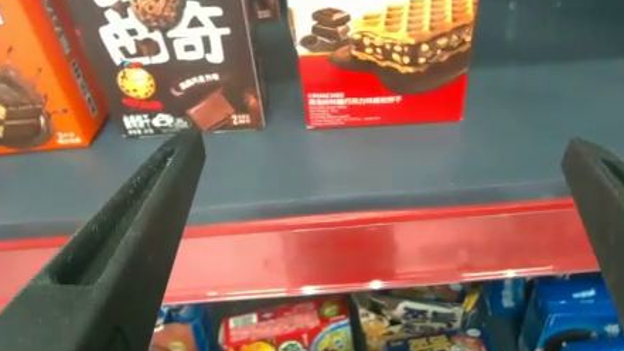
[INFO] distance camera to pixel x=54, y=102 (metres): 0.273
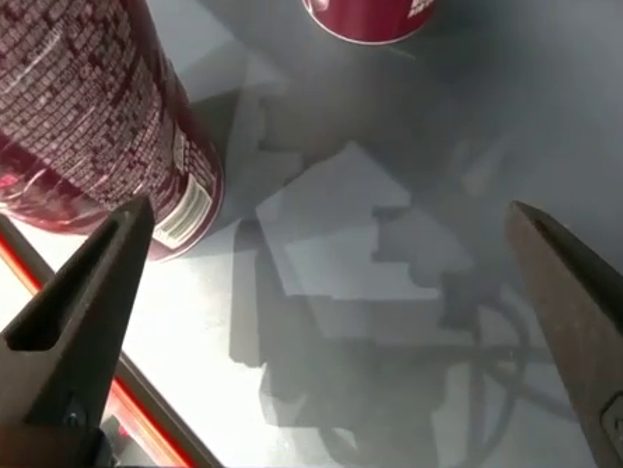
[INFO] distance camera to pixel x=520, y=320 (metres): 0.192
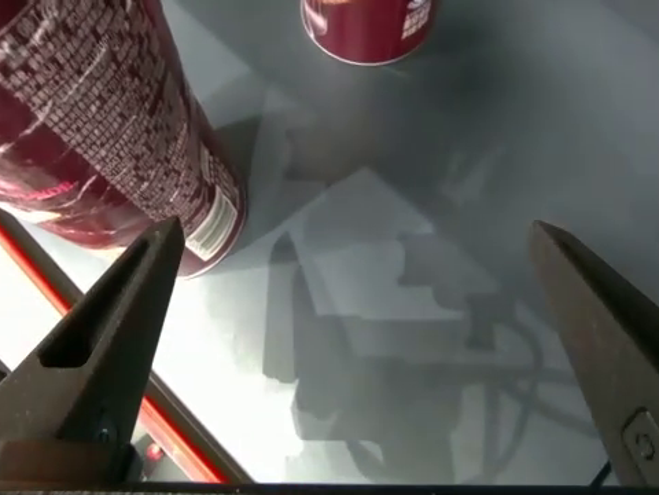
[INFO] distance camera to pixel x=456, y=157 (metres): 0.218
